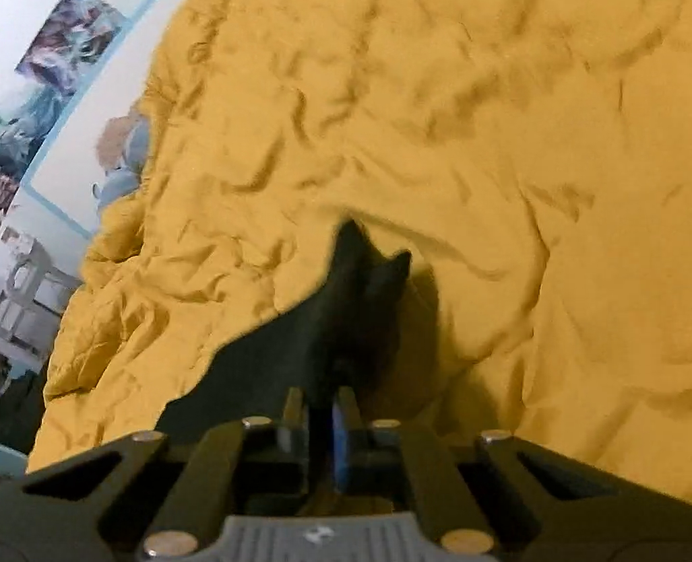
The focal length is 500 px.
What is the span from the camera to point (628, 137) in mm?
232

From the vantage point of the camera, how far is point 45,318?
1.832m

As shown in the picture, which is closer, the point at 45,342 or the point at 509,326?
the point at 509,326

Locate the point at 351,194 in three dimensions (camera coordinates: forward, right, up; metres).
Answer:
(0.472, 0.005, 0.081)

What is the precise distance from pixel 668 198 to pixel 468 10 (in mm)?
271

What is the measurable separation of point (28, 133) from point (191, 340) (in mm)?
1621

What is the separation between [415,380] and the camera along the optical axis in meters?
0.328

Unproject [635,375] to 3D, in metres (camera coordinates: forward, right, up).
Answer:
(0.192, 0.127, -0.041)

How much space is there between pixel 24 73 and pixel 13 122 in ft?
0.694

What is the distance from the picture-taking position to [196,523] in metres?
0.060

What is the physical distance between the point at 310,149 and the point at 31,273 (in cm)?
168.1

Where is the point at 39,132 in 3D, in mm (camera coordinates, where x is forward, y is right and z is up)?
(1690, -1223, 600)

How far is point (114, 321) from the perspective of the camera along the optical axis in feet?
2.825

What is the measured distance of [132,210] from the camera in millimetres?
1073

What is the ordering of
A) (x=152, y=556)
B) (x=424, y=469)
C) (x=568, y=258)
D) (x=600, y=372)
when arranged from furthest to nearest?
(x=568, y=258) > (x=600, y=372) > (x=424, y=469) > (x=152, y=556)

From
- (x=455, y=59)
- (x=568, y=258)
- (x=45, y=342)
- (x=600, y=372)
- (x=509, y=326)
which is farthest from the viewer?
(x=45, y=342)

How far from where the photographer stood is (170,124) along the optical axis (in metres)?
0.960

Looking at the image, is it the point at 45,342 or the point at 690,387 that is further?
the point at 45,342

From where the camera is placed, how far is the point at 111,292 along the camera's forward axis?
34.36 inches

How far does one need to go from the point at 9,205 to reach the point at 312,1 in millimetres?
1856

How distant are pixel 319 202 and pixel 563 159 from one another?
0.291 m

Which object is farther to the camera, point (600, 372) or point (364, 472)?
point (600, 372)

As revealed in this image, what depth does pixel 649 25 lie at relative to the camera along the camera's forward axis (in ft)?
0.761
